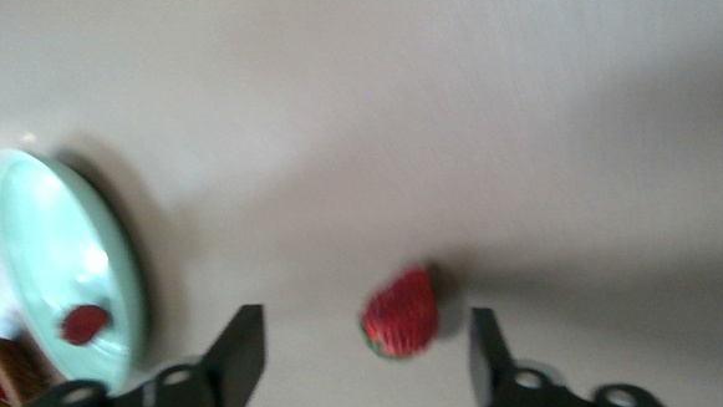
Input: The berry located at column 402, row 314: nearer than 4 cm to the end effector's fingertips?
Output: yes
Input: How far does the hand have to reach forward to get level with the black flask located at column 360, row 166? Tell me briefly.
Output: I can't answer that: there isn't a black flask in the photo.
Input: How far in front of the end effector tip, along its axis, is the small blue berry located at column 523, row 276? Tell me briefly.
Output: I can't answer that: there isn't a small blue berry in the photo.
